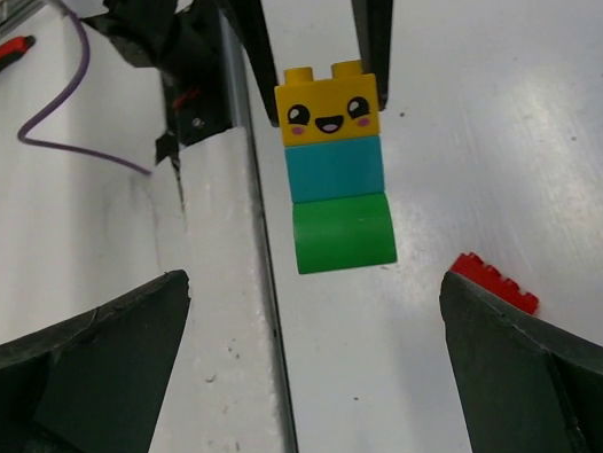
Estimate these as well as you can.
Suppose one were moved onto the camera's line of sight to the other, both keeping their distances. Which of the green brick located at (346, 233) or the red lego located at (469, 265) would be blocked? Return JSON. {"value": "the red lego"}
If pixel size alone were used to judge real size, would that method overestimate or underestimate the green brick located at (346, 233) relative to the red lego located at (469, 265)? Return JSON. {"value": "overestimate"}
If the red lego located at (469, 265) were dragged vertically to the bottom of the photo, would the bottom-left quarter contain it? Return JSON. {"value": "no"}
Cropping steadily from the left border, which object starts losing pixels first: the green brick located at (346, 233) or the red lego located at (469, 265)? Return JSON. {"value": "the green brick"}
